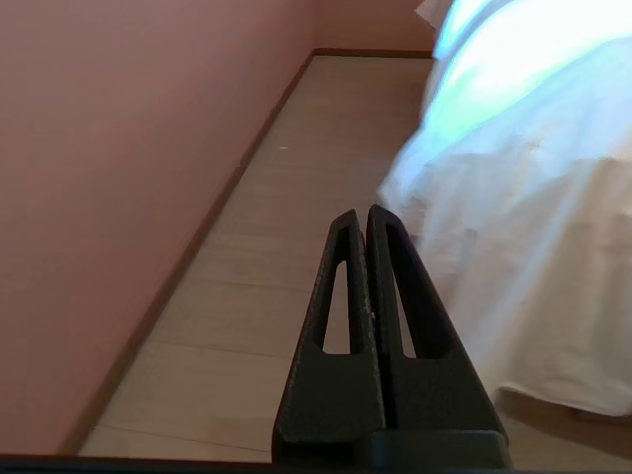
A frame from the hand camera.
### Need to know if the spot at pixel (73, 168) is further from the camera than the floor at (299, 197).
No.

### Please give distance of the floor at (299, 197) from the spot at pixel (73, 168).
Around 77.2 cm, point to point.

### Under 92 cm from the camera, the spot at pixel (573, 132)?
Yes.

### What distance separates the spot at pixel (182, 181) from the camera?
Roughly 111.9 cm from the viewpoint.

